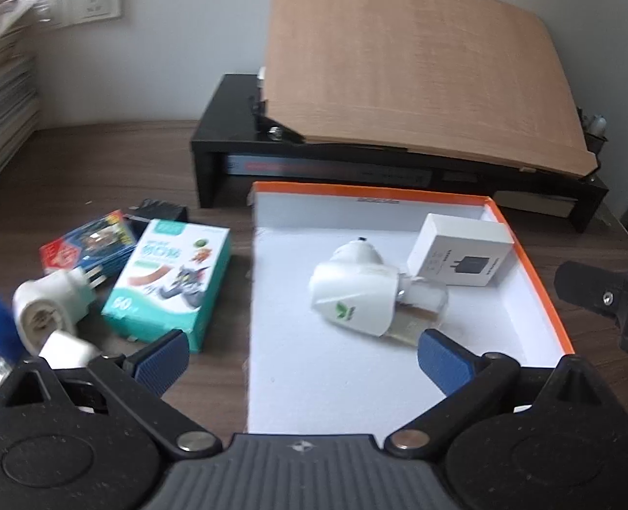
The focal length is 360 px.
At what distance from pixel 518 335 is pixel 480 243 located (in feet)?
0.296

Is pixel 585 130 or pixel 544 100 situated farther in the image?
pixel 585 130

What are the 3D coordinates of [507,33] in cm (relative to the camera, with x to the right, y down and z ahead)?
(25.4, -28.5, 35.7)

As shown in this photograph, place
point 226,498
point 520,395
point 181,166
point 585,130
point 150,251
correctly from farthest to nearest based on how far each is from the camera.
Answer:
point 585,130 → point 181,166 → point 150,251 → point 520,395 → point 226,498

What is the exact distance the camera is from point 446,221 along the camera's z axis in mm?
273

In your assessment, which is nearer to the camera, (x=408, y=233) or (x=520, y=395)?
(x=520, y=395)

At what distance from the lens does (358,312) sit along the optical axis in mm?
237

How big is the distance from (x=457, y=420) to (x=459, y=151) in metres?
0.287

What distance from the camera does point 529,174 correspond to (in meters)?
0.327

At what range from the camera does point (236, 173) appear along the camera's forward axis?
0.390 m

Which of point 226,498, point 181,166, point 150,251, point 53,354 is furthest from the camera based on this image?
point 181,166

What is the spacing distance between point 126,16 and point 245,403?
0.500 m

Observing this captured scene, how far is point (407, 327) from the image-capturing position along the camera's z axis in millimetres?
244

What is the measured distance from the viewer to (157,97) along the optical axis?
18.37 inches

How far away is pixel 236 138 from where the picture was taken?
11.89 inches

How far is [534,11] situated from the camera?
375 millimetres

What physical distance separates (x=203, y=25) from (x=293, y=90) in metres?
0.221

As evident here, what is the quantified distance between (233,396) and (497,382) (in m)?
0.183

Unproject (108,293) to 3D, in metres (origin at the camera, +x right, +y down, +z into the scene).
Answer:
(-0.168, 0.033, 0.263)

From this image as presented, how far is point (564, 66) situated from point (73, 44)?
0.772 m

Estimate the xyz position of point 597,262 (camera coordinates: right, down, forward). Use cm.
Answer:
(36.4, 1.1, 36.1)

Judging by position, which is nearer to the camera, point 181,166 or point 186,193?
point 186,193

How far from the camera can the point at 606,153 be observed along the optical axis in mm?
549
